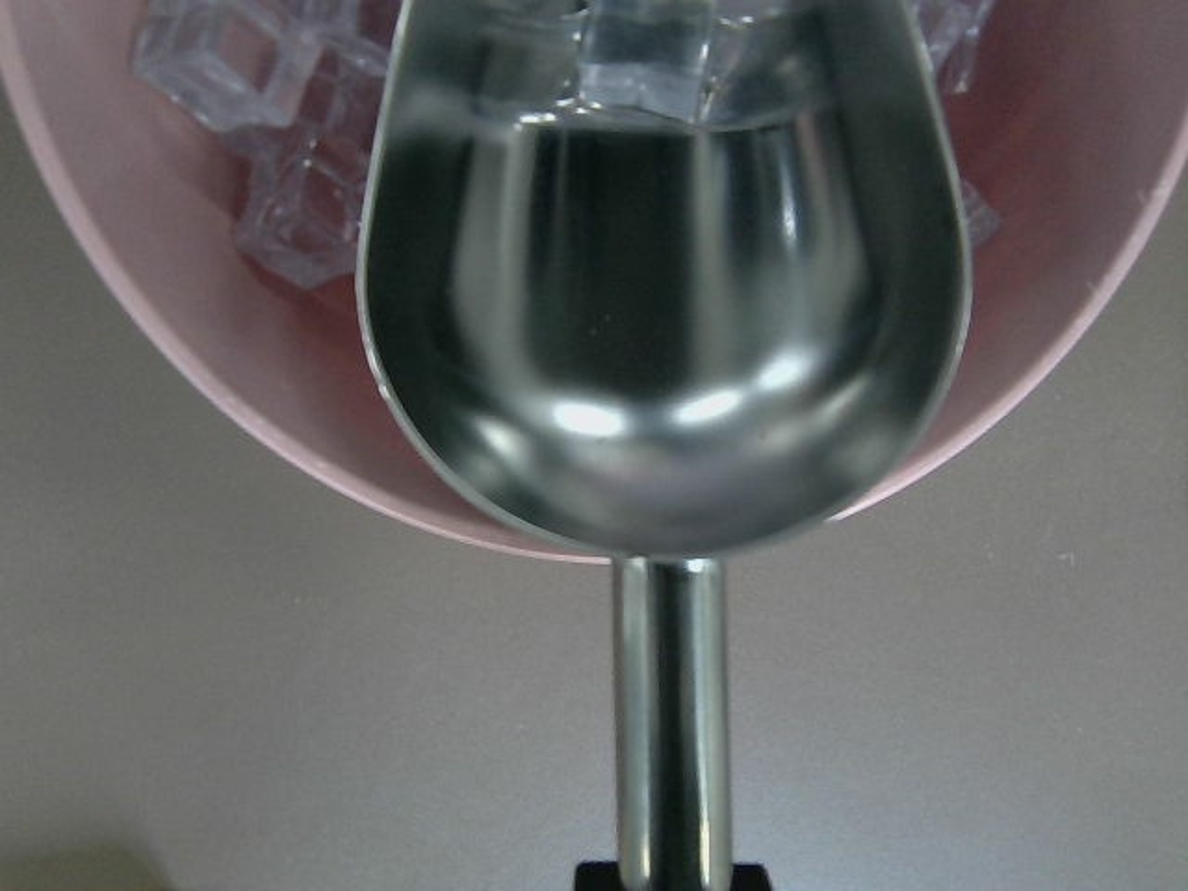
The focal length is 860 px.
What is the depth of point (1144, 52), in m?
0.174
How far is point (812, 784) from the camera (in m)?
0.292
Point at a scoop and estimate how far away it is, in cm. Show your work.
Location: (661, 333)
Endpoints: (418, 445), (908, 445)
Apparent size = 908 - 418 = 490 px
Actual size: about 7.4 cm
Distance from the camera = focal length * actual size / apparent size = 860 * 7.4 / 490 = 13.0 cm
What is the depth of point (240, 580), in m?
0.249
